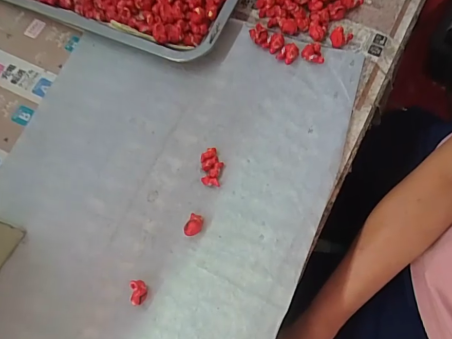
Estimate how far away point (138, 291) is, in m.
0.314
